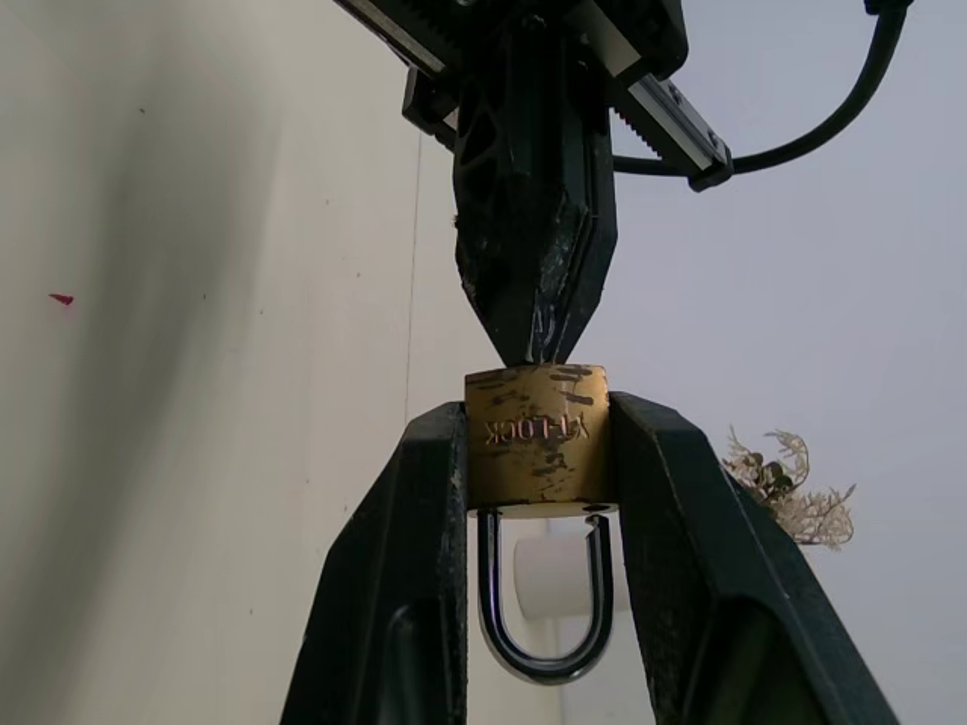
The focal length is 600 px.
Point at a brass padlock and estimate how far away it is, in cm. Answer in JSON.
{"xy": [537, 432], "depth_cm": 9.3}
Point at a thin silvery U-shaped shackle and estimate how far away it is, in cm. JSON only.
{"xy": [553, 669], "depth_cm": 9.2}
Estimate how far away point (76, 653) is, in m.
0.15
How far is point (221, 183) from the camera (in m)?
0.25
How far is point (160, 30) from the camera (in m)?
0.24
